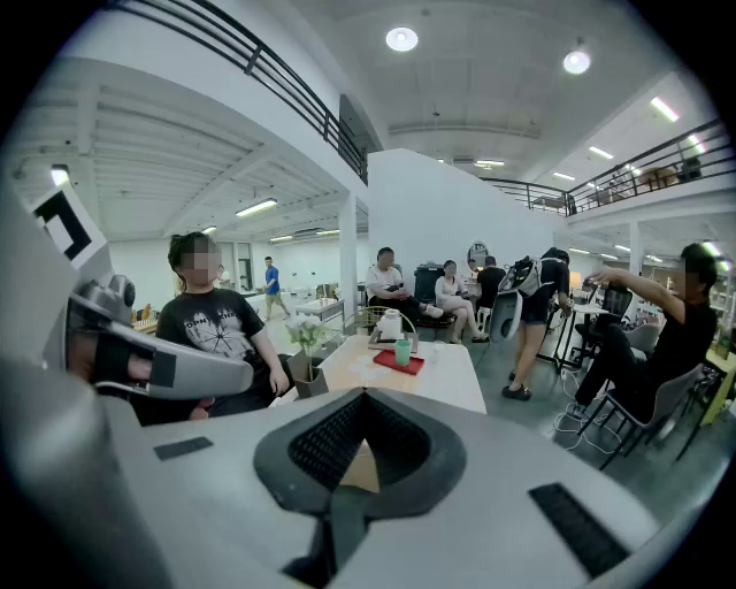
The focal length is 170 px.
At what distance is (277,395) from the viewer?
65.4 centimetres

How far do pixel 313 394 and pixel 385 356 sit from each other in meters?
0.372

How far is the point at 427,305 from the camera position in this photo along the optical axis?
1954 millimetres

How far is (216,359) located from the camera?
8.6 centimetres

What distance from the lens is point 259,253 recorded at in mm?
5078

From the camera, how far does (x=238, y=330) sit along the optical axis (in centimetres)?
70.8

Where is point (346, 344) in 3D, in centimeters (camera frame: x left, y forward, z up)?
(11.1, 86.9, -23.5)

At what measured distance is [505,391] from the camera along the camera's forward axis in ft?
3.671

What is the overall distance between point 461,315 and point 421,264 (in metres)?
1.361

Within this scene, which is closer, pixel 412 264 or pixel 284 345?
pixel 284 345

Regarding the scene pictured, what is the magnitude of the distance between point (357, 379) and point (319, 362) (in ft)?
1.107

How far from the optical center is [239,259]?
462.2 centimetres

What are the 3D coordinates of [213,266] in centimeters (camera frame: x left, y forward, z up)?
(74.0, 65.9, 15.6)

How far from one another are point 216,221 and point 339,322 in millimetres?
3941

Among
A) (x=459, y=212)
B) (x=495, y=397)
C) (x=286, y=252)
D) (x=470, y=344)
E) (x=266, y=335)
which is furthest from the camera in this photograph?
(x=286, y=252)

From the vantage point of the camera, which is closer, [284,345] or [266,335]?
[266,335]

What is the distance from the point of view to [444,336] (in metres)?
2.418

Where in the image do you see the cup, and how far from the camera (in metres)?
(403, 352), 0.648 metres
